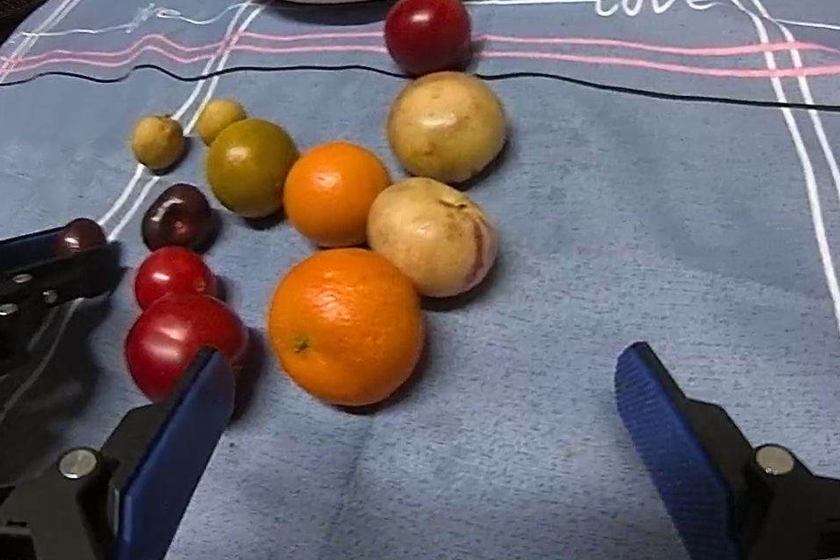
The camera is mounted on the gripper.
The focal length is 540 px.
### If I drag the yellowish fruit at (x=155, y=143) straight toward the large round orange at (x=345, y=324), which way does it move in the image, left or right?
right

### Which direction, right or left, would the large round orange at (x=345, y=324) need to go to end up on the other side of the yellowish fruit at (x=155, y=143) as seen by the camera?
left

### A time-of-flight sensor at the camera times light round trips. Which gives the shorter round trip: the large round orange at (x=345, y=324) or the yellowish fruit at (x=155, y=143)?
the large round orange

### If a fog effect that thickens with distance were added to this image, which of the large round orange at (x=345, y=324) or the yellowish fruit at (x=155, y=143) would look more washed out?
the yellowish fruit

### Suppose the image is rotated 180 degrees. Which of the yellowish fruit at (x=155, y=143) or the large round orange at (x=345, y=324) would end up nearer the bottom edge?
the yellowish fruit

